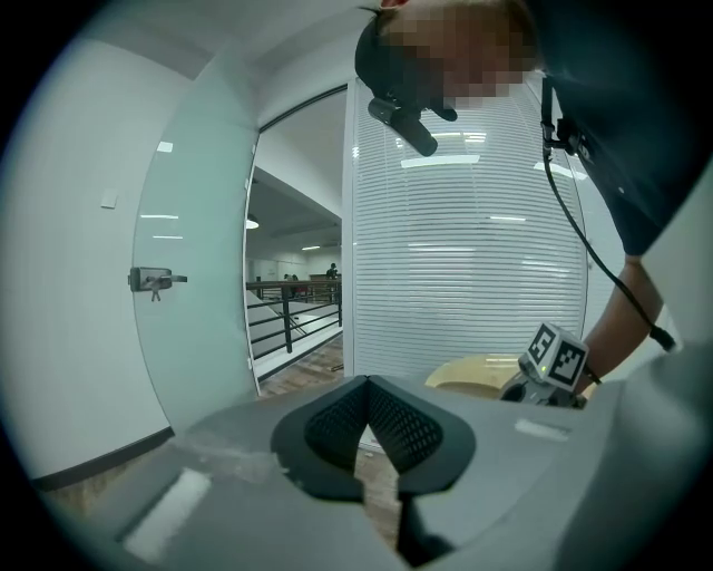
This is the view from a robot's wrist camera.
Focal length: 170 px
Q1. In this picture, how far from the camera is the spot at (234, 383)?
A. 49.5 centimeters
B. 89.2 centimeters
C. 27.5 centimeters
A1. B

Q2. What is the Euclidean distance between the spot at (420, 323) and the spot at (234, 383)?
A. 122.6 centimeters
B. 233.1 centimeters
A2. A

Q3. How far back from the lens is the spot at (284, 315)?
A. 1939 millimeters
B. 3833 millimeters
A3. A

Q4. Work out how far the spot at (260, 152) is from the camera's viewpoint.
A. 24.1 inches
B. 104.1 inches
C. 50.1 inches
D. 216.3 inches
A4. C

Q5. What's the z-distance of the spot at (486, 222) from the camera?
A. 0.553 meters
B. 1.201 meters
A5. A

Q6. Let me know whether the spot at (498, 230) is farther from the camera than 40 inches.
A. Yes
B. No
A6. B

